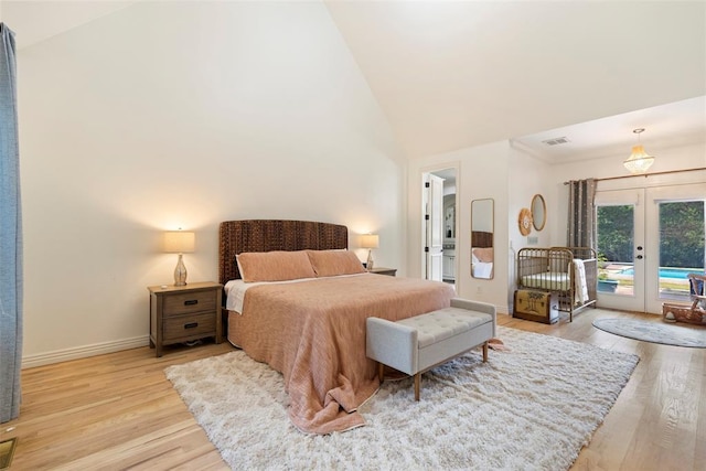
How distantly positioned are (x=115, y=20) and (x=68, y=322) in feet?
9.57

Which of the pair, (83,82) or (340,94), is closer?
(83,82)

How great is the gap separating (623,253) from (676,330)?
1.57 m

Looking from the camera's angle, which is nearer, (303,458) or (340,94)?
(303,458)

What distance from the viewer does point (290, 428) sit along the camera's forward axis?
1869mm

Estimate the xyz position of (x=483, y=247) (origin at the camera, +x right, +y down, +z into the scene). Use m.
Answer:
(2.04, 0.19, 4.89)

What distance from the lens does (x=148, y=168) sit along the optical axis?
10.7 feet

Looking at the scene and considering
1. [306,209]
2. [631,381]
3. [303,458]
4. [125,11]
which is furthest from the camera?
[306,209]

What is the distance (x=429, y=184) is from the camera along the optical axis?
5988 mm

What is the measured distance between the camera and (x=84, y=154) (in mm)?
2930

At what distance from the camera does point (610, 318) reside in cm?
449

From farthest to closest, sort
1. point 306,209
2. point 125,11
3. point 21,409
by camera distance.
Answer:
point 306,209
point 125,11
point 21,409

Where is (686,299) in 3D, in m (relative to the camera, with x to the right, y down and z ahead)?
(4.87, 0.93, 4.56)

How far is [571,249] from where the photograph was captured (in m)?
5.37

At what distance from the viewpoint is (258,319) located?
2.85m

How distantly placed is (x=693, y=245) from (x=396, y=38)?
5.12 meters

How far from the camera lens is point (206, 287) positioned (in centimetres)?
322

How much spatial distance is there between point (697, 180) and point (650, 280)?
5.10 feet

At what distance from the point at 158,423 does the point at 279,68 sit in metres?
4.06

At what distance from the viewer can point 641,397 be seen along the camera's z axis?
7.46 feet

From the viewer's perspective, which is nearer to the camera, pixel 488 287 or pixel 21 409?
pixel 21 409

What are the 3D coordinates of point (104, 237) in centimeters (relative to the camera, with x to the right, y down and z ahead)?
(-242, 2, 304)

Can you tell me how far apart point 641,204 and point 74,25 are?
293 inches
